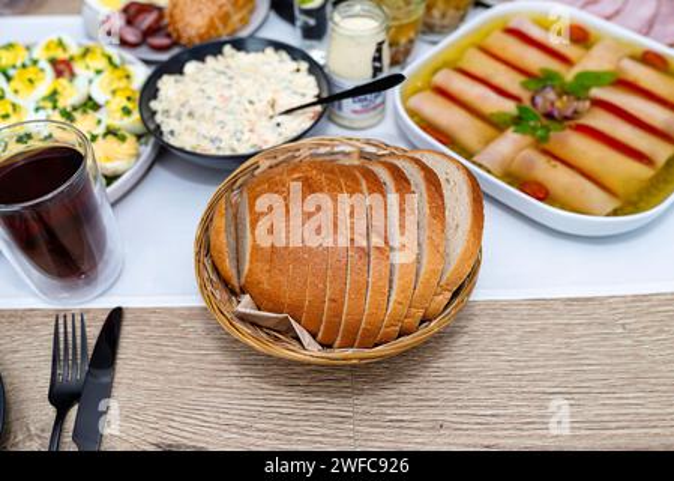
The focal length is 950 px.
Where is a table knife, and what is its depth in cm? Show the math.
Position in the image: (98, 385)
Opposite edges: (83, 450), (116, 308)
Span in the image = √((116 - 83)² + (450 - 308)²) = 146 px
True span ≈ 12.2 cm
Distance from the camera = focal length · true span / span in the image = 950 · 12.2 / 146 = 79.4 cm
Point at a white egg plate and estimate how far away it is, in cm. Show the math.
Position in the image: (144, 152)
Opposite edges: (123, 196), (140, 60)
Span in the image = √((140 - 123)² + (196 - 60)²) = 137 px
True span ≈ 13.7 cm
Distance from the camera = focal length · true span / span in the image = 950 · 13.7 / 137 = 95.0 cm
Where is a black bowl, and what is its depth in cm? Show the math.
Position in the image: (213, 51)
Opposite edges: (141, 116), (317, 63)
Span in the image = √((317 - 141)² + (116 - 63)²) = 184 px
True span ≈ 20.1 cm
Distance from the camera = focal length · true span / span in the image = 950 · 20.1 / 184 = 103.8 cm
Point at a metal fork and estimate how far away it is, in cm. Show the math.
Position in the image: (66, 372)
Opposite edges: (57, 450), (74, 313)
Span in the image = √((74 - 57)² + (450 - 313)²) = 138 px
True span ≈ 11.6 cm
Distance from the camera = focal length · true span / span in the image = 950 · 11.6 / 138 = 79.9 cm
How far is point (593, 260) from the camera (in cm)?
90.6
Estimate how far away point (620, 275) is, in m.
0.891
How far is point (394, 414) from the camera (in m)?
0.804
